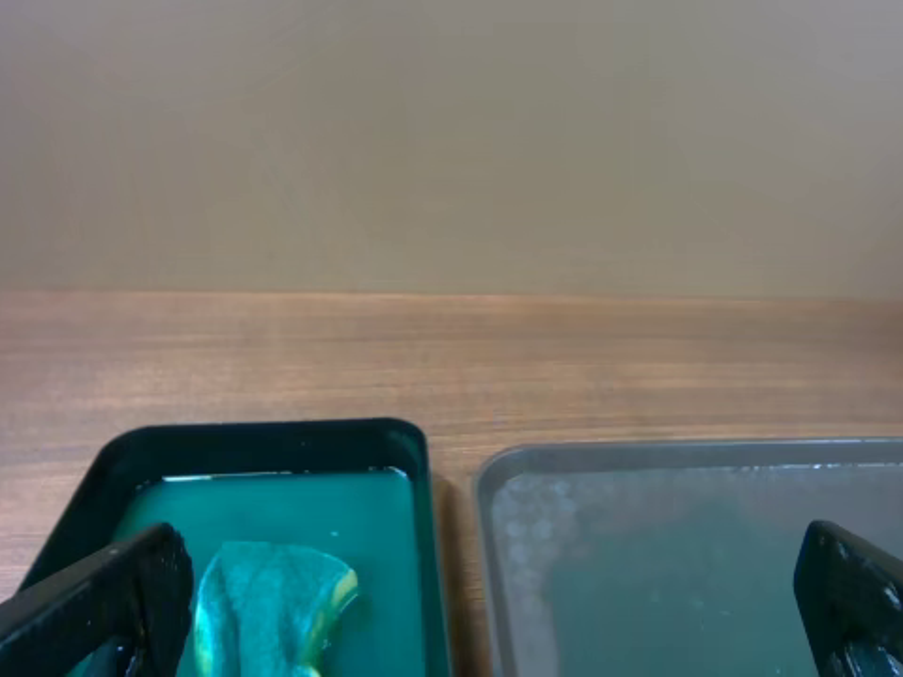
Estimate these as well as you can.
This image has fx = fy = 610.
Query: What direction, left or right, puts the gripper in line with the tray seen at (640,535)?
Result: Right
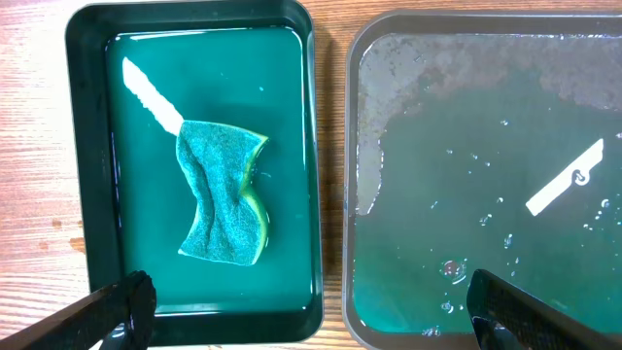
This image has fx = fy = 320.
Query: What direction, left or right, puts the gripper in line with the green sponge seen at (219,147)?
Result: Left
